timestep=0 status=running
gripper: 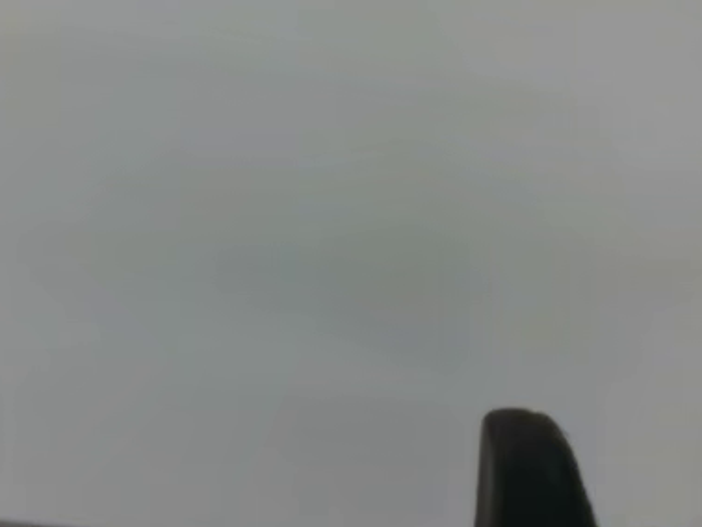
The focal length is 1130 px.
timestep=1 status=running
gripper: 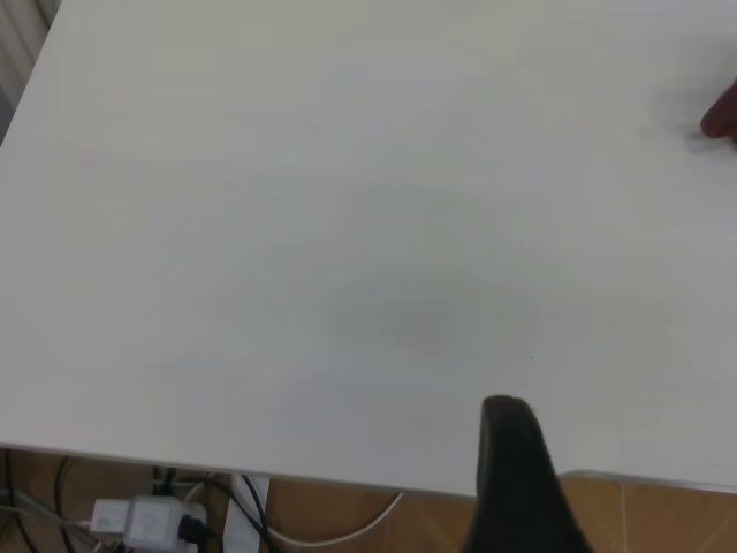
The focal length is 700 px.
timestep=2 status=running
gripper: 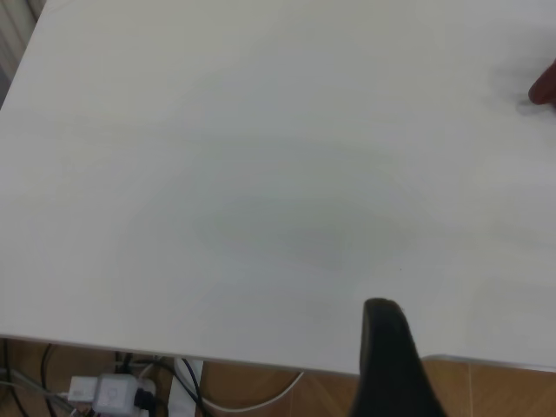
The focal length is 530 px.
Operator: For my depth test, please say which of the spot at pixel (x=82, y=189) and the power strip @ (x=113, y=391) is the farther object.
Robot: From the camera's viewpoint, the farther of the spot at pixel (x=82, y=189) and the power strip @ (x=113, y=391) is the power strip @ (x=113, y=391).
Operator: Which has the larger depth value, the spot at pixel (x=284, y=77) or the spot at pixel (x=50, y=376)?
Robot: Ranking the spot at pixel (x=284, y=77) and the spot at pixel (x=50, y=376) by depth, the farther comes out as the spot at pixel (x=50, y=376).
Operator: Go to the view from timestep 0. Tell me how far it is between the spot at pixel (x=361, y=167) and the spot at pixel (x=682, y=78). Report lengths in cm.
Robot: The 3D distance between the spot at pixel (x=361, y=167) and the spot at pixel (x=682, y=78) comes to 16.8 centimetres.
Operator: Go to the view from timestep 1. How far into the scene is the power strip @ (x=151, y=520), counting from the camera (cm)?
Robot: The power strip @ (x=151, y=520) appears at a camera distance of 106.6 centimetres.
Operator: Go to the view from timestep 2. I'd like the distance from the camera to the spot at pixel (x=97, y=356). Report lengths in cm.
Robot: From the lens, the spot at pixel (x=97, y=356) is about 126.9 centimetres away.
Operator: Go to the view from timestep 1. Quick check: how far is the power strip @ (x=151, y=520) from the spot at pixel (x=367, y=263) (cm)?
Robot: Taking depth into account, the power strip @ (x=151, y=520) and the spot at pixel (x=367, y=263) are 73.2 centimetres apart.
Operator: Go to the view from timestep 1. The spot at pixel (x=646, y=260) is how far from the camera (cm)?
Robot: The depth of the spot at pixel (x=646, y=260) is 53.7 centimetres.
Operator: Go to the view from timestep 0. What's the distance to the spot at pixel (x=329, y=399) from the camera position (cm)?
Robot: The camera's distance to the spot at pixel (x=329, y=399) comes out to 48.7 centimetres.
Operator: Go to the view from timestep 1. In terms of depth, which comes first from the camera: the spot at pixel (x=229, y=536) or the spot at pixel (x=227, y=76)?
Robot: For the spot at pixel (x=229, y=536) versus the spot at pixel (x=227, y=76), closer to the camera is the spot at pixel (x=227, y=76).
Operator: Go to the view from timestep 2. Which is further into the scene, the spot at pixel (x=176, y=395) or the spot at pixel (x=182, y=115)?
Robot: Of the spot at pixel (x=176, y=395) and the spot at pixel (x=182, y=115), the one sitting further away is the spot at pixel (x=176, y=395).
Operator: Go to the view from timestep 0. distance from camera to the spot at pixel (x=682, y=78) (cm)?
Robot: Looking through the camera, the spot at pixel (x=682, y=78) is about 56.7 centimetres away.
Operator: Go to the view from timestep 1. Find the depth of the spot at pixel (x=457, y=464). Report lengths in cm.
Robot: Along the camera's viewing axis, the spot at pixel (x=457, y=464) is 46.4 centimetres out.
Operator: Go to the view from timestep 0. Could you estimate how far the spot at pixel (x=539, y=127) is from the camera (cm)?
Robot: The distance between the lens and the spot at pixel (x=539, y=127) is 55.0 centimetres.
